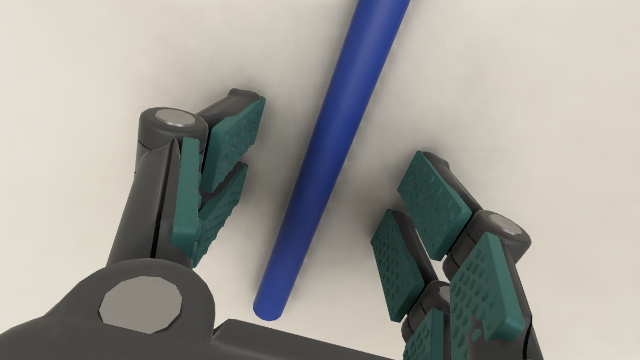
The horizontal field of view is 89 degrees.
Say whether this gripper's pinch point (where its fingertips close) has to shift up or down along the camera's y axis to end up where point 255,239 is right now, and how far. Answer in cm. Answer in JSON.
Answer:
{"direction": "down", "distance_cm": 2.4}

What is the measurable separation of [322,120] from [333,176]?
0.073ft

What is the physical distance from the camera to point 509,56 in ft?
0.389

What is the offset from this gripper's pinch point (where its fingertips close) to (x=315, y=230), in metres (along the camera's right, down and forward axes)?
(-0.003, 0.017, 0.012)

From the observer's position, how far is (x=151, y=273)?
0.132ft

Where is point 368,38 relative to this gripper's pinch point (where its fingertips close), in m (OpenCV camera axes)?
(0.014, -0.050, -0.026)

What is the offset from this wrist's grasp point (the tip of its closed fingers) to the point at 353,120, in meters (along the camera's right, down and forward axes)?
(0.011, -0.026, -0.013)

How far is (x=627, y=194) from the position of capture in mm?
142

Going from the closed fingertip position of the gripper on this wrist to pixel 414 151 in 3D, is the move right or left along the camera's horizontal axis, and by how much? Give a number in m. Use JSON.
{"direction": "right", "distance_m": 0.038}

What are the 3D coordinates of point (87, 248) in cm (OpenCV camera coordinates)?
(-11.7, 3.4, 16.4)

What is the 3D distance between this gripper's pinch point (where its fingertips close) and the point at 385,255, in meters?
0.037

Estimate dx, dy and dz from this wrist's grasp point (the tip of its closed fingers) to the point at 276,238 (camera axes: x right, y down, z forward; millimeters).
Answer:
(-20, 21, 17)

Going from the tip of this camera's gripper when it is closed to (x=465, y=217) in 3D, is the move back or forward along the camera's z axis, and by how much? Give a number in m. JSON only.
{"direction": "back", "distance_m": 0.033}

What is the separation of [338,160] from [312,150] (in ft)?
0.034

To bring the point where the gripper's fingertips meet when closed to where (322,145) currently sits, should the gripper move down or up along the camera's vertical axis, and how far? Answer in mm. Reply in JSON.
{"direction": "up", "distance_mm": 18}

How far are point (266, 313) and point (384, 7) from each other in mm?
139

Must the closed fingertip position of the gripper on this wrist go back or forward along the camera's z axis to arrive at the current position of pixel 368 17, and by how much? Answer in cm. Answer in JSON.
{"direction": "back", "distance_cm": 2.8}

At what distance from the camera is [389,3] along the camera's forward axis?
9.8 centimetres

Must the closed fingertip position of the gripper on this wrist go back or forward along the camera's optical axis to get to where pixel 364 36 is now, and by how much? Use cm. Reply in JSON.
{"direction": "back", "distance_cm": 2.6}

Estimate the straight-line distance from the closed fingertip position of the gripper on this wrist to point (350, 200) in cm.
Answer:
2.3
